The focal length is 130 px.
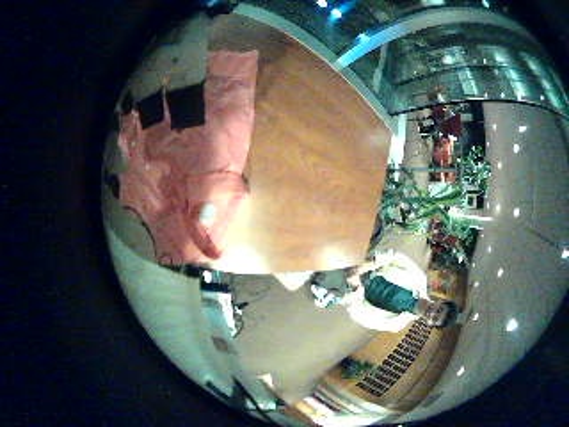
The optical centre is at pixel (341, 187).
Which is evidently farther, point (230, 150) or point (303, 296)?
point (303, 296)

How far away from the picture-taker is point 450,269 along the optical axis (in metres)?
4.339

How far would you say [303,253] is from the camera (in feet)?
1.055

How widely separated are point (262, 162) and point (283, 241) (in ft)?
0.598

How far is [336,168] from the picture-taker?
38.0 cm

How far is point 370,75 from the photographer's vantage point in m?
0.752

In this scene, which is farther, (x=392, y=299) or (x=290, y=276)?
(x=392, y=299)

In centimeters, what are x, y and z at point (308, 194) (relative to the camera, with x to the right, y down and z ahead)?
(-8.1, 1.7, 32.5)

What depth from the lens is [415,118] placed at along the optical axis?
9.961 feet

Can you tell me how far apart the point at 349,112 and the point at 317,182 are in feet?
0.828

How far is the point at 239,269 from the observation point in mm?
214

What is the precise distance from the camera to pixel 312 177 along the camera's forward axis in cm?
32.8

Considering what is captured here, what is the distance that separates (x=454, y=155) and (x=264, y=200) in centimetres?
519.8

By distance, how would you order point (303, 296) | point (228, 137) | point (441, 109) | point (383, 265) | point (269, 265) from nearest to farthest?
point (228, 137)
point (269, 265)
point (383, 265)
point (303, 296)
point (441, 109)

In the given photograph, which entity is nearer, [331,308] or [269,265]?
[269,265]

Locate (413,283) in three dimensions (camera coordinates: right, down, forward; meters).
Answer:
(0.473, 0.629, 0.686)

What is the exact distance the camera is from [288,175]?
11.33 inches

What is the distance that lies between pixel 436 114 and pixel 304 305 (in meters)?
4.794

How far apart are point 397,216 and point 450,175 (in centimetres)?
329.9

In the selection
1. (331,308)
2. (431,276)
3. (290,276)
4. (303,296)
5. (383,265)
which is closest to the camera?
(290,276)

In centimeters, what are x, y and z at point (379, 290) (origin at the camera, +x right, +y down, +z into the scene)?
(24.9, 66.9, 71.3)

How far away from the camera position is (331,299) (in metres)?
1.173

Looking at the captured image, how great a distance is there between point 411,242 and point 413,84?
11.530 feet
